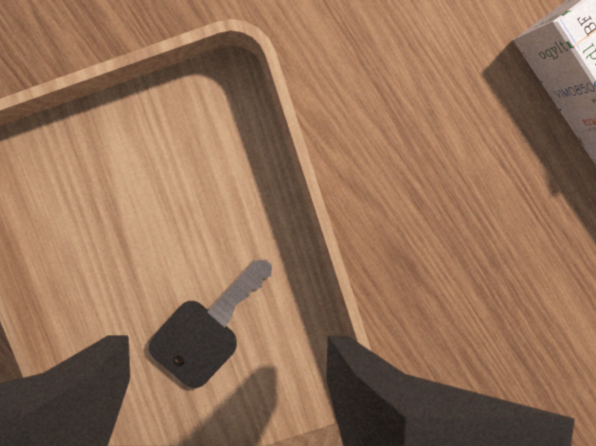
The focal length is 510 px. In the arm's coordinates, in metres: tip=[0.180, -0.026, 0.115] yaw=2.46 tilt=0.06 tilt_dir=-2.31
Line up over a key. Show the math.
Key: at (205, 330)
Going straight down, the gripper lands at: (229, 325)
Error right in the picture ≈ -0.009 m
Error up in the picture ≈ -0.001 m
Picture right, in the arm's axes = (cos(yaw), sin(yaw)) = (cos(2.46), sin(2.46)) = (-0.777, 0.630)
Picture up, in the arm's axes = (-sin(yaw), cos(yaw)) = (-0.630, -0.777)
Move = error right · picture right + error up · picture up = -0.009 · (-0.777, 0.630) + (-0.001) · (-0.630, -0.777) = (0.008, -0.005) m
New position = tip + move = (0.180, -0.026) + (0.008, -0.005) = (0.188, -0.031) m
Distance to move = √(0.008² + (-0.005)²) = 0.009 m
Lined up before moving (within 0.02 m)? 0.009 < 0.02, so yes
